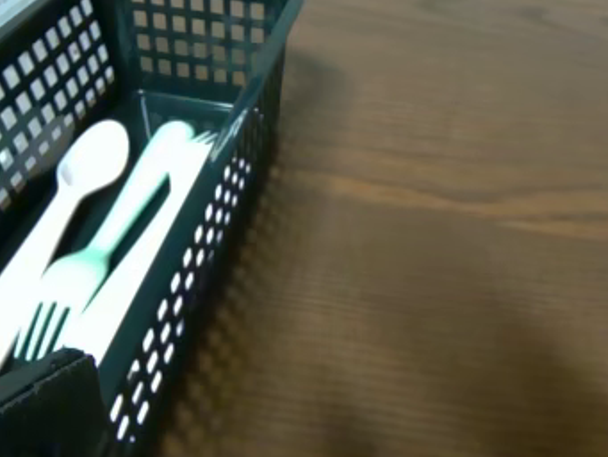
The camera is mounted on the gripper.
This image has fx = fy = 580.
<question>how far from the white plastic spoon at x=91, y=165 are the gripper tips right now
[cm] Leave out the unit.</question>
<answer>26.7</answer>
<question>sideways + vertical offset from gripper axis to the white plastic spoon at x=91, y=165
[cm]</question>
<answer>left 15.0; down 4.6</answer>
